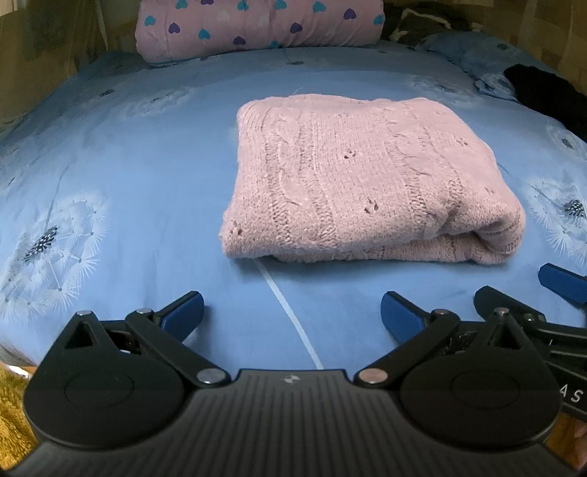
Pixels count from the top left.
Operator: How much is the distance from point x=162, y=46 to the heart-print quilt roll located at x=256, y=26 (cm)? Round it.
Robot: I get 33 centimeters.
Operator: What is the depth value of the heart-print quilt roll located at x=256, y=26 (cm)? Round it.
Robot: Estimated at 70 centimeters.
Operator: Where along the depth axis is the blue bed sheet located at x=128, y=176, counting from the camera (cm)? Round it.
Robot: The depth is 28 centimeters.
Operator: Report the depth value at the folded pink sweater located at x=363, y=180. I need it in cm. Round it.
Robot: I'd say 15 centimeters.
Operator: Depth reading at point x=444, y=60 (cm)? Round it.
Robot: 72 centimeters, roughly.
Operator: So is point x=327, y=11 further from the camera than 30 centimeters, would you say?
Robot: yep
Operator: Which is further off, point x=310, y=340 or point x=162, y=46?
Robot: The farther one is point x=162, y=46.
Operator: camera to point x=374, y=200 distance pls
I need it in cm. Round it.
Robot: Roughly 14 centimeters from the viewpoint.
